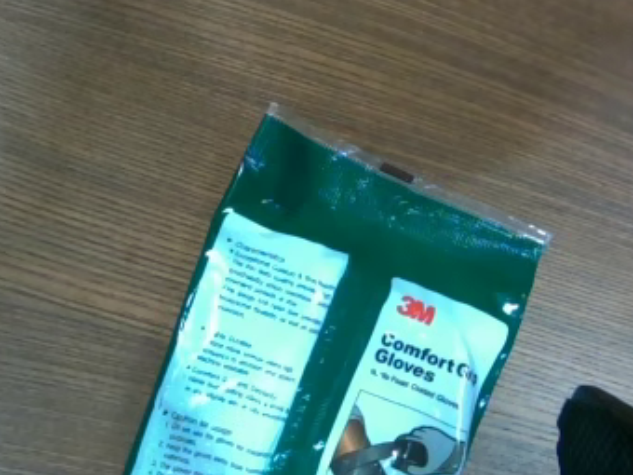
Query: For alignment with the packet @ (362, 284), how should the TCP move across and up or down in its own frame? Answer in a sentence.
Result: In the gripper's own frame, pointing the fingers straight at the packet @ (362, 284) calls for a shift of 47 mm to the right and 58 mm down.
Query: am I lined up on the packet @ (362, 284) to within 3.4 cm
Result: nope
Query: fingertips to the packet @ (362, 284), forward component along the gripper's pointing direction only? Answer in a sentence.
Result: The axial distance from the jaws to the packet @ (362, 284) is 131 mm.
